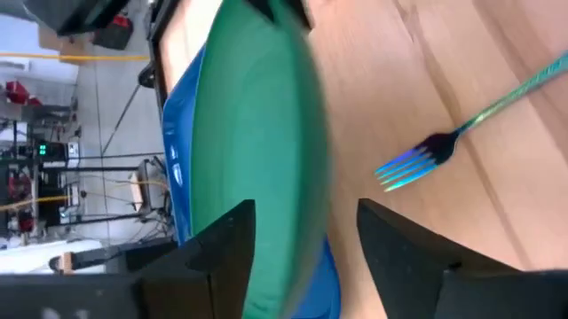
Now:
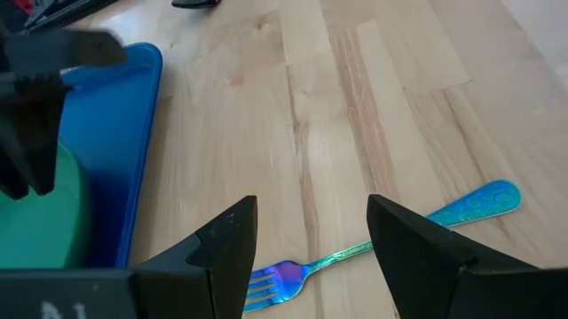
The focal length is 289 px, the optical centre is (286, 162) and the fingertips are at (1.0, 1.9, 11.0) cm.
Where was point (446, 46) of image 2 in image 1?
out of view
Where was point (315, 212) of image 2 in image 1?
[448, 84]
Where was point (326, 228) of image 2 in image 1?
[463, 95]
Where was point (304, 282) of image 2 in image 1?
[455, 145]
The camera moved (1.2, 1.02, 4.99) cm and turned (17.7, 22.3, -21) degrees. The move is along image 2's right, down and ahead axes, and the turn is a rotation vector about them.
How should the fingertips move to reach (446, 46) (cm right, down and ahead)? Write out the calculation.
Match in image 1: out of view, so can't triangulate
Estimated depth ≈ 23.4 cm
Right of the camera ≈ 13.2 cm
Down from the camera ≈ -9.6 cm
Offset = (right, down, depth) - fingertips = (13.2, -9.6, 23.4) - (1.0, 1.9, 11.0) = (12.2, -11.5, 12.4) cm
Between the fingers? no
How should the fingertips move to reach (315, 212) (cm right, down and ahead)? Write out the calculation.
Match in image 1: (448, 84)
Lens distortion: small
Without the rotation = (448, 84) rotated by (-17.7, -22.3, 21) degrees = (321, 214)
Shift in x = 321 - 315 = 6 px, too small to triangulate
Estimated depth ≈ 21.0 cm
Right of the camera = (x - centre x) · depth / focal length = (315 - 286) · 21.0 / 289 = 2.1 cm
Down from the camera = (y - centre y) · depth / focal length = (212 - 162) · 21.0 / 289 = 3.6 cm
Offset = (right, down, depth) - fingertips = (2.1, 3.6, 21.0) - (1.0, 1.9, 11.0) = (1.1, 1.7, 10.0) cm
Between the fingers? no
